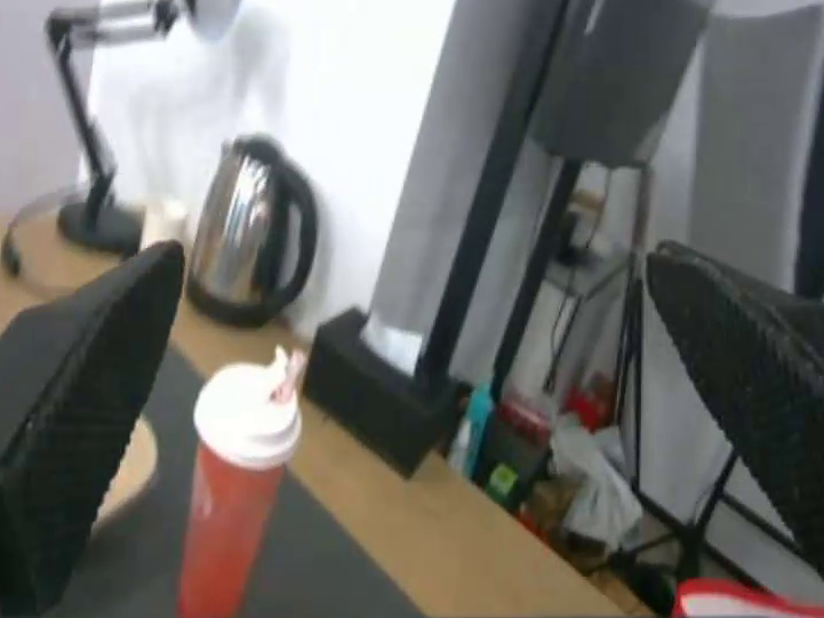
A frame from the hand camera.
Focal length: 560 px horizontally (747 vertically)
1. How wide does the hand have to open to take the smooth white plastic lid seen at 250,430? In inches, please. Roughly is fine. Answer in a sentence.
A grasp on the smooth white plastic lid seen at 250,430 requires a jaw opening of about 3 inches.
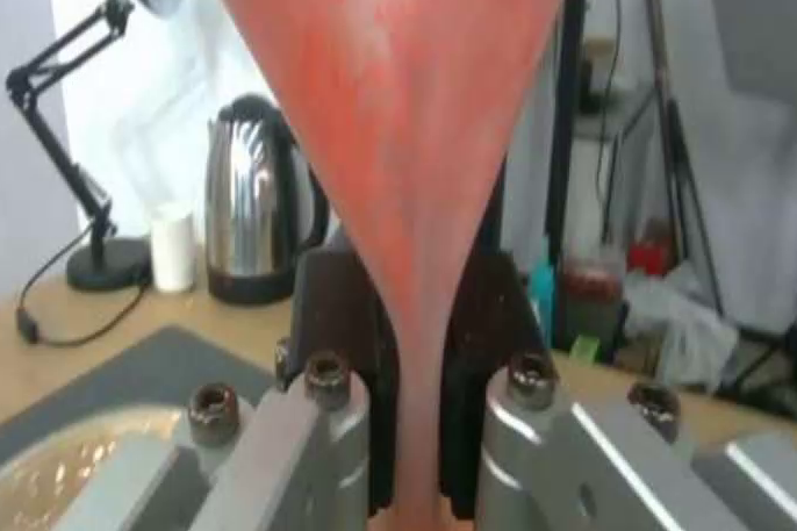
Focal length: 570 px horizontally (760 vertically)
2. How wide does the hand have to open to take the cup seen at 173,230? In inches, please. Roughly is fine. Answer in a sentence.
A grasp on the cup seen at 173,230 requires a jaw opening of about 3 inches.
